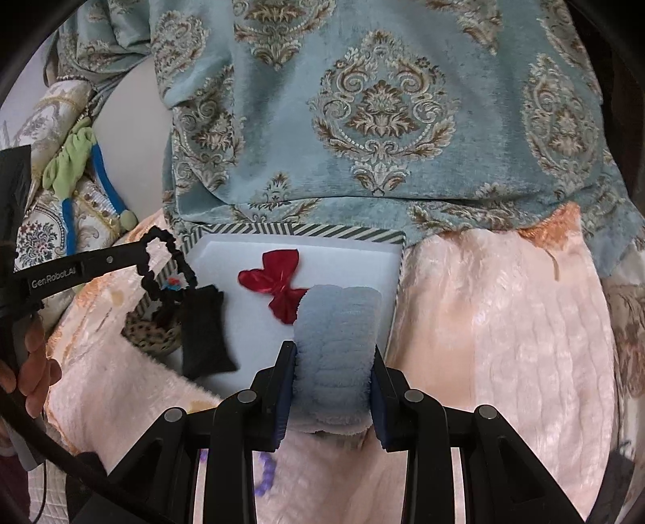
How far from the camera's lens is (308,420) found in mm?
91

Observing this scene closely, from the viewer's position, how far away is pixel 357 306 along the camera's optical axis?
11.6cm

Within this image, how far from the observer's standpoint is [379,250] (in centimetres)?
29.6

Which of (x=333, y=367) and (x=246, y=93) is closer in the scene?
(x=333, y=367)

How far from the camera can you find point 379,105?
0.900 feet

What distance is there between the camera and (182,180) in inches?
15.97

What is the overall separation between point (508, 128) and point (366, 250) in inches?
10.49

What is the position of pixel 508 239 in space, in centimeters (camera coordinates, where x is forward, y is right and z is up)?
(25.0, 23.6, 6.0)

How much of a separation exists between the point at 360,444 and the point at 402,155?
34.7 centimetres

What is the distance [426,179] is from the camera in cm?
30.5

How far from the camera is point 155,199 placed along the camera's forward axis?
0.583 meters

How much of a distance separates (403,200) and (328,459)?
0.343 meters

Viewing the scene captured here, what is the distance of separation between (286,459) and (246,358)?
11.2 centimetres

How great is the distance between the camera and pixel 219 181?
0.421 meters

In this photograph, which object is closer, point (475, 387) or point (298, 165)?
point (475, 387)

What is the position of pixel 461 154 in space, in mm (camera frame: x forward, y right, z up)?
(266, 185, 179)

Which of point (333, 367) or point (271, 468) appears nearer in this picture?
point (333, 367)
